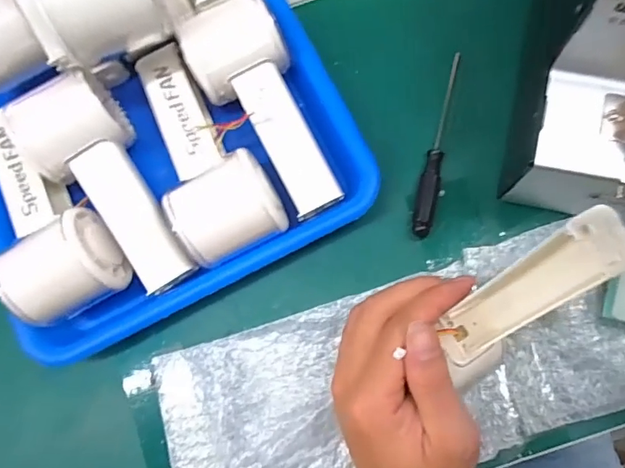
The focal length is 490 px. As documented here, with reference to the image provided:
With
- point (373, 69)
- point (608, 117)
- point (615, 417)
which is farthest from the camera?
point (373, 69)

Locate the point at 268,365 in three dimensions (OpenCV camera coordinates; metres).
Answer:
(-0.029, 0.088, 0.325)

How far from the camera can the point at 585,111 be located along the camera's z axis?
25.3cm

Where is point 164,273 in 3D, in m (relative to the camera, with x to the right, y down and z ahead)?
(-0.093, 0.026, 0.318)

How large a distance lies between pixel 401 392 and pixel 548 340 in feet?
0.42

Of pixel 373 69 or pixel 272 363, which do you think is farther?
pixel 373 69

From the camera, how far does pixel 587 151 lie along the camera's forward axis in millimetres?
251

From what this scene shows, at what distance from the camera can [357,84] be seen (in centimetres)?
36.0

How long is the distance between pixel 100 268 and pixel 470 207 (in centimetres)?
24.0

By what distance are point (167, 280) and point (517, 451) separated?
247 mm

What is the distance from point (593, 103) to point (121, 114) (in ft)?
1.00

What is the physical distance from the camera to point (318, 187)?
31.8 cm

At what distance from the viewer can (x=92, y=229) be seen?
1.039 ft

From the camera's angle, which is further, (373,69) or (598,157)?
(373,69)

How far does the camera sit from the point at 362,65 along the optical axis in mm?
359

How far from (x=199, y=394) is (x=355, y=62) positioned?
10.10 inches

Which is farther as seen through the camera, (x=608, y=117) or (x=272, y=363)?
(x=272, y=363)

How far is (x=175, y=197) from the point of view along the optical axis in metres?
0.30

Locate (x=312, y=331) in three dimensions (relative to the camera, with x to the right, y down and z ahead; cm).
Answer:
(0.1, 6.5, 32.4)

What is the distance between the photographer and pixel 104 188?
32.2 centimetres

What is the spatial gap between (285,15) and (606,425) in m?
0.34

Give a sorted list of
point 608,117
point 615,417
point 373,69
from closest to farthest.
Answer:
1. point 608,117
2. point 615,417
3. point 373,69

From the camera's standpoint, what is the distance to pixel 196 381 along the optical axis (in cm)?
32.8
